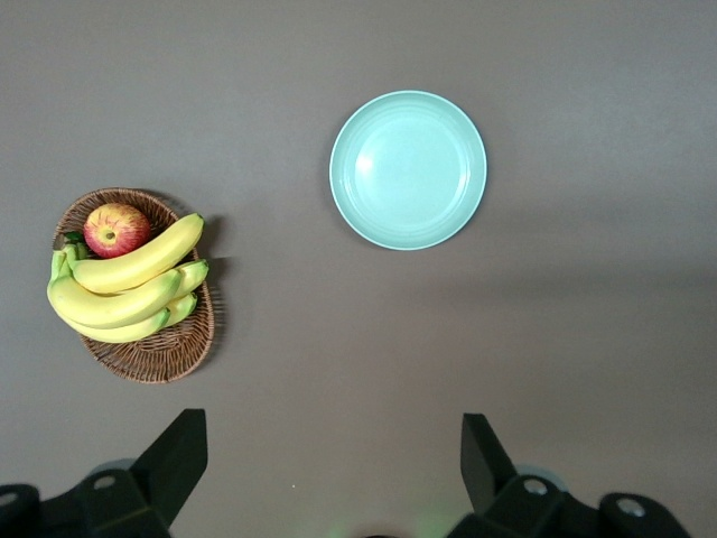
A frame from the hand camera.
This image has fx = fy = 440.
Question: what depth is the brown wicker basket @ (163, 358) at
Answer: Maybe 63.7 centimetres.

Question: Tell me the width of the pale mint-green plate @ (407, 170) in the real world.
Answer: Maybe 19.8 centimetres.

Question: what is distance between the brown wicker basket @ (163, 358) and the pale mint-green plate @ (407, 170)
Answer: I get 44.3 centimetres.

